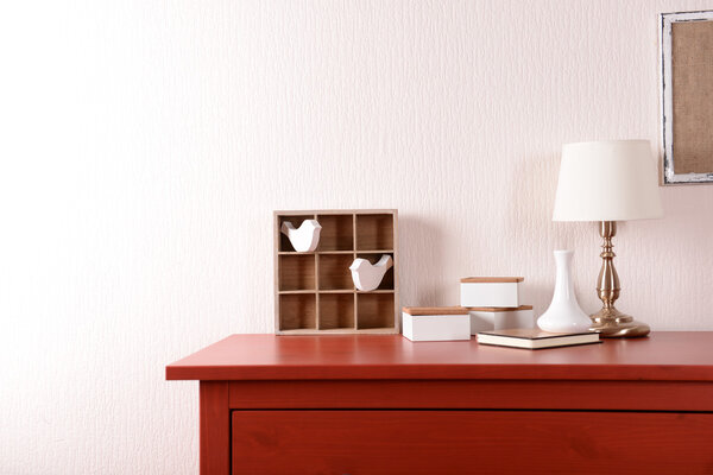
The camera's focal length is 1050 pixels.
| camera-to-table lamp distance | 2.28 m |
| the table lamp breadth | 0.24 m |
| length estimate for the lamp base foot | 0.14 m |
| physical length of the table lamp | 0.42 m |
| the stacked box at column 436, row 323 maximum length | 0.14 m |
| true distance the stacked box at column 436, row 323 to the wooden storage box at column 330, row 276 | 0.34 m |
